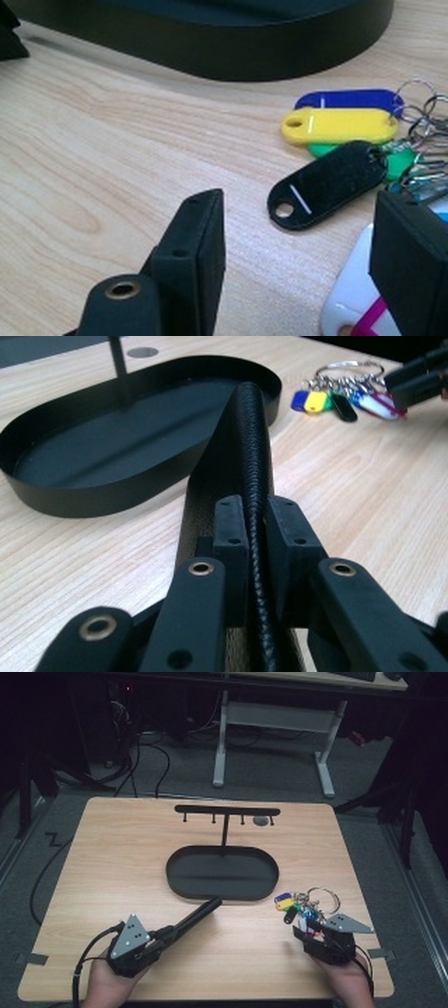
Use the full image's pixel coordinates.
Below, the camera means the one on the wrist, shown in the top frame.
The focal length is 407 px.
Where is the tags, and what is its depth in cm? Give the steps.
Position in the image: (329, 185)
Edge pixels: (271, 218), (380, 153)
Size in pixels = sqrt((380 - 271)**2 + (218 - 153)**2) = 127 px
Physical size ~ 4.7 cm
Distance from the camera = focal length * physical size / size in pixels = 407 * 4.7 / 127 = 15.1 cm
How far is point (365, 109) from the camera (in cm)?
17.1
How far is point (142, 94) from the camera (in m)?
0.202
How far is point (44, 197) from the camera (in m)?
0.166
